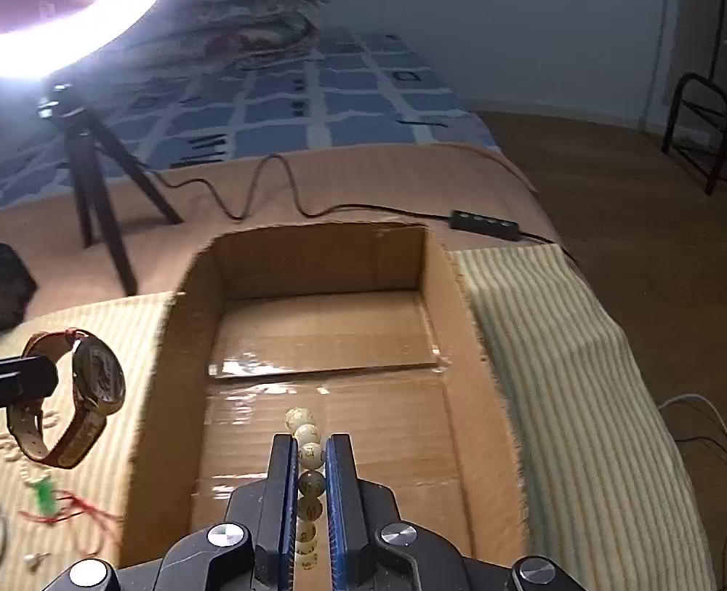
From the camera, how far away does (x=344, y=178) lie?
0.503 meters

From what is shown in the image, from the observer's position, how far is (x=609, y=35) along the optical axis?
136.5cm

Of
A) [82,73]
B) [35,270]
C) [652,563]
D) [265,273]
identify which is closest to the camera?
[652,563]

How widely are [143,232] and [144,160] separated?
0.795 ft

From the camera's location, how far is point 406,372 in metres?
0.291

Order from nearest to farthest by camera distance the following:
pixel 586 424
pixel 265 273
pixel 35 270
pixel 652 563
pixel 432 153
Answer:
pixel 652 563, pixel 586 424, pixel 265 273, pixel 35 270, pixel 432 153

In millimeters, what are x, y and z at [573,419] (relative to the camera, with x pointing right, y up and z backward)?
(142, -78, -267)

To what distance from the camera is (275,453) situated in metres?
0.104

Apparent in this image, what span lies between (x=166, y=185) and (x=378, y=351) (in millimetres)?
379

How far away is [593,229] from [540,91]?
82.7 cm

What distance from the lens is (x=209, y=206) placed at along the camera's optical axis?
47.2cm

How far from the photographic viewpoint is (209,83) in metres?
0.918

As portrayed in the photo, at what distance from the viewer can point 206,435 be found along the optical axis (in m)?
0.256

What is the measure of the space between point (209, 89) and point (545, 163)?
994mm

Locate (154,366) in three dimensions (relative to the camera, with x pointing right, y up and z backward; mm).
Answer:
(-113, -38, -222)

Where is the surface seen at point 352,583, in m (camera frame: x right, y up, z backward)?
(-0.001, -0.049, -0.066)

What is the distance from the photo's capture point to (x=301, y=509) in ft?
0.364

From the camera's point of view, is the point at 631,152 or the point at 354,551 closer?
the point at 354,551

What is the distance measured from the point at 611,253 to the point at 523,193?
0.630m

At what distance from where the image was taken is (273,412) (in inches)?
10.59

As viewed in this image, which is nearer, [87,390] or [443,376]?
[87,390]

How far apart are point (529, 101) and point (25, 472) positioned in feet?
6.091

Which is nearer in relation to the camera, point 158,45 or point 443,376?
point 443,376
